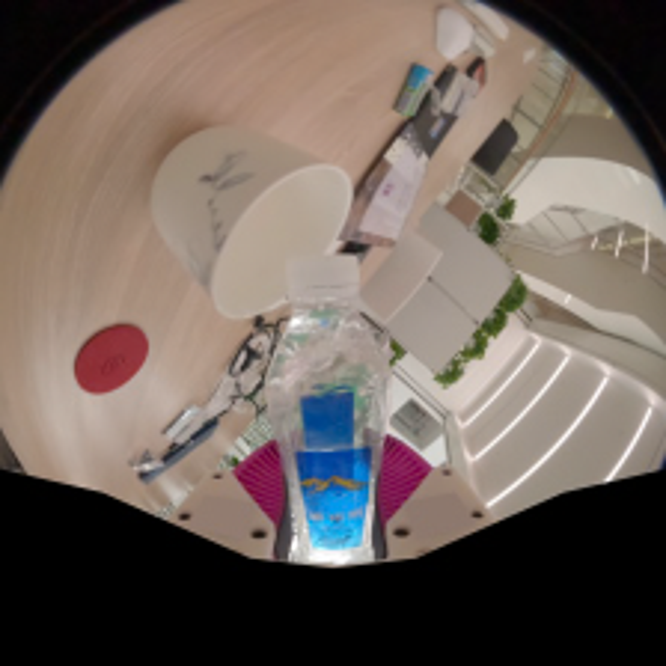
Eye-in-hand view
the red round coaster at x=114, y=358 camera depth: 18.3 centimetres
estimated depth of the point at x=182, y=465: 63.3 centimetres
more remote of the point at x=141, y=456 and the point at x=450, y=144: the point at x=450, y=144
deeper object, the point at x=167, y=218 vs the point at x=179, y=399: the point at x=179, y=399
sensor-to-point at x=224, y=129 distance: 11.6 centimetres
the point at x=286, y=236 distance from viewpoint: 15.8 centimetres
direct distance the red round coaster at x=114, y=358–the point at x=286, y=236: 20.7 centimetres
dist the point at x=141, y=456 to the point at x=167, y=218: 48.3 centimetres
